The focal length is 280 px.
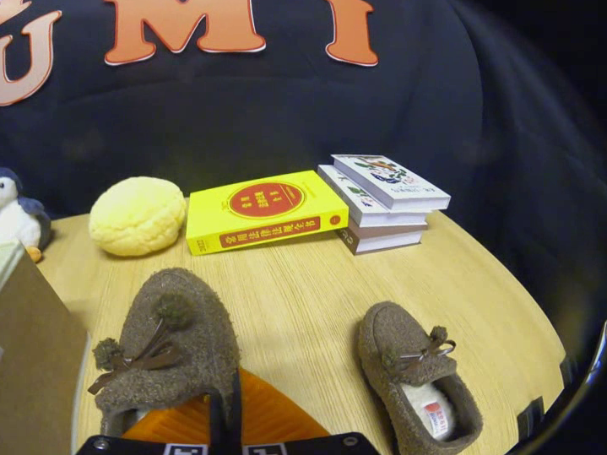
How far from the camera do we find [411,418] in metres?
0.164

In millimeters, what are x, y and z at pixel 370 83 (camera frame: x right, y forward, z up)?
(205, 628, 434)

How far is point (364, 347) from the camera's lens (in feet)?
0.825

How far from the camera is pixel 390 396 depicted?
0.193 meters

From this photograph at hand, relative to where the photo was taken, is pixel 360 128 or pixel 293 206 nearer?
pixel 293 206

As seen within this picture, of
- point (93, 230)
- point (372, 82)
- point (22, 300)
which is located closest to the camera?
point (22, 300)

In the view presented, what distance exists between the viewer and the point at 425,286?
1.315 ft

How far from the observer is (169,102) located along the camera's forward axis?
50.3 cm

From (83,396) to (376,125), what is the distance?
862 mm

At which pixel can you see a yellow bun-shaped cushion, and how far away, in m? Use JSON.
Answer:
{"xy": [138, 215], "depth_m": 0.344}

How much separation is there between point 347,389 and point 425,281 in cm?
24.8

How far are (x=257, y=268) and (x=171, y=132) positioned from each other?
41.5 cm

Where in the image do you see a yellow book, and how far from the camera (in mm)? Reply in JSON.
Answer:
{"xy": [262, 209], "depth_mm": 452}

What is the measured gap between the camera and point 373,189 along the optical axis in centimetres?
50.7

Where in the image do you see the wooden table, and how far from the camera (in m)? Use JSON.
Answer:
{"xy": [304, 298], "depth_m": 0.359}

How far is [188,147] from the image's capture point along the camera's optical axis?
57.5cm

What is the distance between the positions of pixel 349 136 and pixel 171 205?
0.502 meters

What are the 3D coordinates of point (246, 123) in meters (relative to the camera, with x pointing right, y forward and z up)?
(-0.115, 0.591, 0.277)

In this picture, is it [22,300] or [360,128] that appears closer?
[22,300]

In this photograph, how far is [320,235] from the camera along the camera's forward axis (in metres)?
0.511

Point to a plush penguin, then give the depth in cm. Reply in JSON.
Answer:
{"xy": [8, 212], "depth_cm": 27.5}

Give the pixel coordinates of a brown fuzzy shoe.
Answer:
(173, 340)
